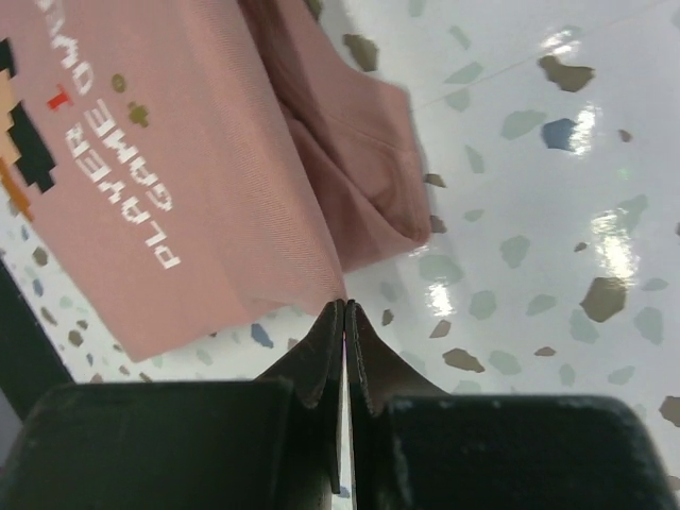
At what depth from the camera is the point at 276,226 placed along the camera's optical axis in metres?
0.160

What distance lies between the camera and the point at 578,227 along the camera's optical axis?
0.557ft

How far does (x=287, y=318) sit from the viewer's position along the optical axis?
245 mm

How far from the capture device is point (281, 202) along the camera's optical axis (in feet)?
0.509

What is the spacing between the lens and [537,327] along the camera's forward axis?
0.191m

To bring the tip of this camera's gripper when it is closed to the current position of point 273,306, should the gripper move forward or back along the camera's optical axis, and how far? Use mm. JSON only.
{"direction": "forward", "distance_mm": 58}

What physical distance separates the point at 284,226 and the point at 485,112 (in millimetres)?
93

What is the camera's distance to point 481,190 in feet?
0.587

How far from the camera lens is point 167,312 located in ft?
0.769

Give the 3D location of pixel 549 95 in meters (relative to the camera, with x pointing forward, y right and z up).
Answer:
(0.157, 0.077, 0.063)

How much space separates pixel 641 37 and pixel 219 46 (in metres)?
0.146

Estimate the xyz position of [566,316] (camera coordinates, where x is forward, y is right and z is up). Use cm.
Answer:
(18.4, 9.7, -2.4)

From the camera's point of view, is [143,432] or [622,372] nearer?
[143,432]

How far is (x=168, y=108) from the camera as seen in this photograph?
6.68 inches

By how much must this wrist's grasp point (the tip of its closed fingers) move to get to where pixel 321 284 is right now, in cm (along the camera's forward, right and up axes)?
(0.9, -0.9, 0.9)

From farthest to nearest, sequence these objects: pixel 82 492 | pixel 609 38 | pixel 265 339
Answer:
pixel 265 339 → pixel 609 38 → pixel 82 492

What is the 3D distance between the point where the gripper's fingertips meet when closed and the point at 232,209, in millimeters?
66

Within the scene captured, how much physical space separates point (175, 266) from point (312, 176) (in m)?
0.086

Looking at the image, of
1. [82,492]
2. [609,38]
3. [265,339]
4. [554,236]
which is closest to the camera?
[82,492]

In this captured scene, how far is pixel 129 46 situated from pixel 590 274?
21.1cm

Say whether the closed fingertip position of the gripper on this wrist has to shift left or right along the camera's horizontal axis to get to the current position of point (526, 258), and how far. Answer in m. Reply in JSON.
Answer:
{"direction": "right", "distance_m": 0.079}

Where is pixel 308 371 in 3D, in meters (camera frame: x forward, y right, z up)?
(0.085, -0.008, -0.022)

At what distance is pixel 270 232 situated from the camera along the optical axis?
16.3 centimetres

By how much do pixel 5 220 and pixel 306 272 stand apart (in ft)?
0.962

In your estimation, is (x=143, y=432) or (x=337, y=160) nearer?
(x=143, y=432)

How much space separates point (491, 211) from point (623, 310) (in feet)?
0.226

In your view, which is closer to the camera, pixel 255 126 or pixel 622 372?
pixel 255 126
